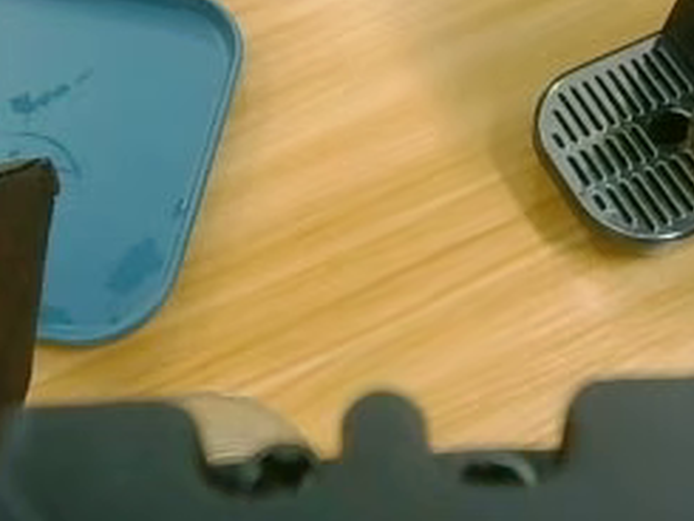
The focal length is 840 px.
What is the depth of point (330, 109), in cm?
37.1
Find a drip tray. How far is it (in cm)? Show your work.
Position in the image: (616, 114)
Endpoints: (592, 64), (678, 236)
Span in the image = √((678 - 592)² + (236 - 64)²) = 192 px
Real span ≈ 8.0 cm
Depth = focal length × real span / span in the image = 840 × 8.0 / 192 = 35.0 cm
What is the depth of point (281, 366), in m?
0.32
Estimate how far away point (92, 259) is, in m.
0.34
